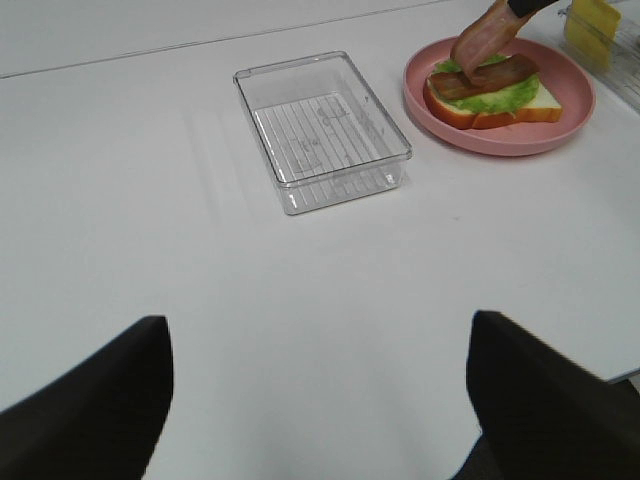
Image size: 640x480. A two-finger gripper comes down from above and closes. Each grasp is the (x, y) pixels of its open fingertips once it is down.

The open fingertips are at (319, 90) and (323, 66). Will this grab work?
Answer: Yes

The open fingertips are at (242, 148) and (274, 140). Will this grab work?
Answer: Yes

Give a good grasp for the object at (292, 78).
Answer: [[248, 153], [273, 147]]

